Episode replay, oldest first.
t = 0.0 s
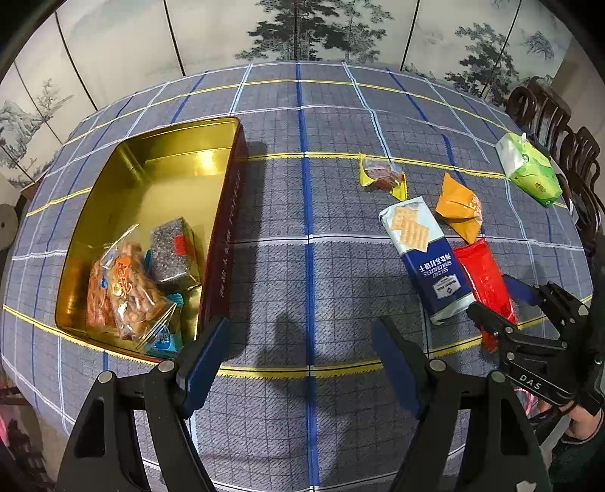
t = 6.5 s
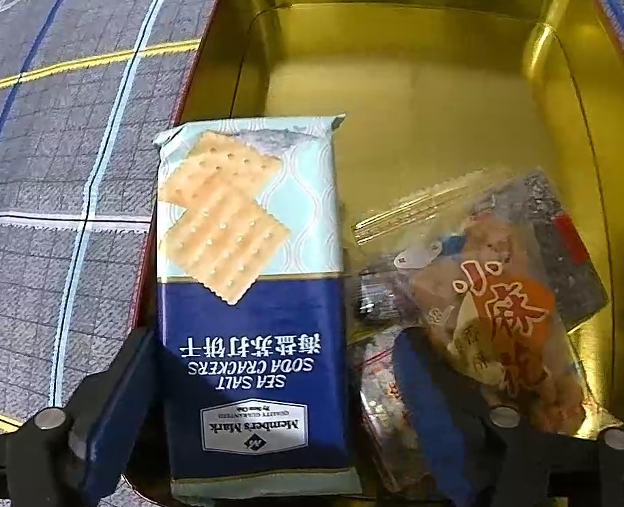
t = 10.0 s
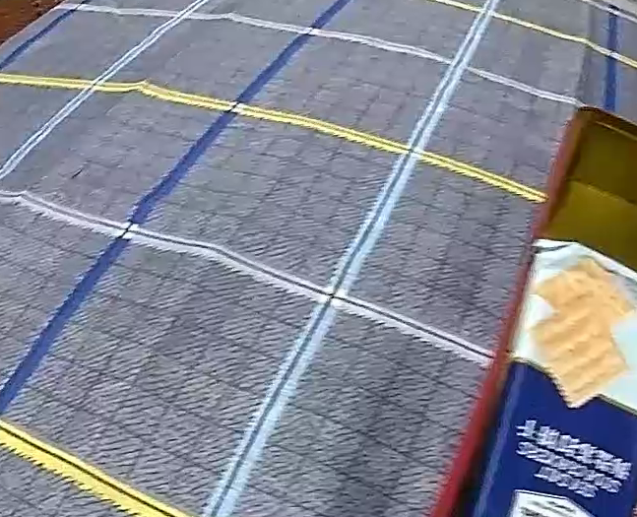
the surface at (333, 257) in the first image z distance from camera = 19.9 cm
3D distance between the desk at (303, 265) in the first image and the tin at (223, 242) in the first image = 6.8 cm
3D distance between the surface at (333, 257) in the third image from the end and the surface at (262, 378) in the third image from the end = 11.6 cm
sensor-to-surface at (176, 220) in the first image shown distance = 18.2 cm
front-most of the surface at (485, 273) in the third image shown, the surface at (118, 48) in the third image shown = the surface at (485, 273) in the third image shown
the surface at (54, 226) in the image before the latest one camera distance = 18.5 cm
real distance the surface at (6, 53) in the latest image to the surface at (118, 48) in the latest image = 10.1 cm
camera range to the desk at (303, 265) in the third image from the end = 19.5 cm
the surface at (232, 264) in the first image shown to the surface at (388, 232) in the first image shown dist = 14.2 cm
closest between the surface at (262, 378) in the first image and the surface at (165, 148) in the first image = the surface at (262, 378) in the first image
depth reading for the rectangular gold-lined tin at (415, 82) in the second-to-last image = 18.6 cm
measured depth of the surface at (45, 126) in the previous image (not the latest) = 20.6 cm
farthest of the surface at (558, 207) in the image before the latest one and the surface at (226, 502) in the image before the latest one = the surface at (558, 207) in the image before the latest one
